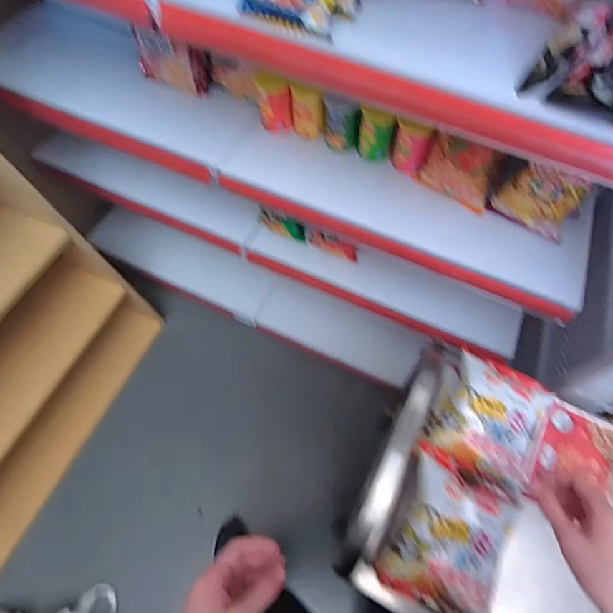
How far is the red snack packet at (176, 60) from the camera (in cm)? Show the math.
Opposite edges: (132, 26), (208, 91)
Real span ≈ 20.7 cm
Span in the image = √((208 − 132)² + (91 − 26)²) = 100 px
Focal length ≈ 420 px
Depth = focal length × real span / span in the image = 420 × 20.7 / 100 = 86.9 cm
